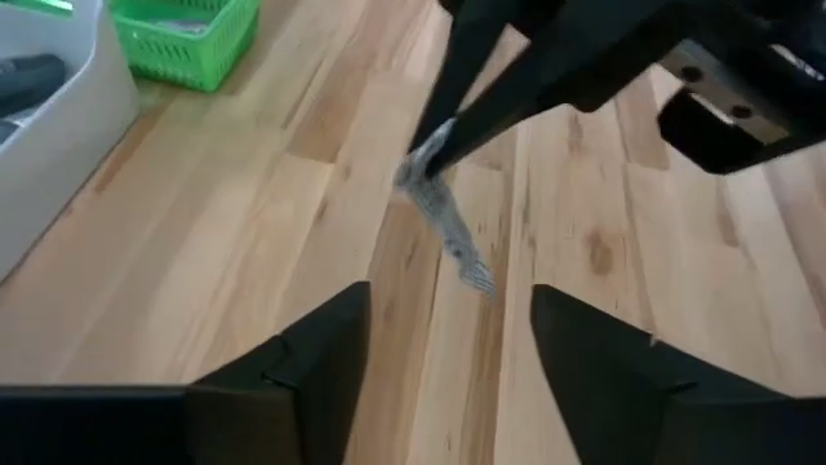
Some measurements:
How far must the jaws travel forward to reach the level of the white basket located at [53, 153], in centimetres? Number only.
14.0
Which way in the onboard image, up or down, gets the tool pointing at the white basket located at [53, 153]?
up
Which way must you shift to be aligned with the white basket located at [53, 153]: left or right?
left
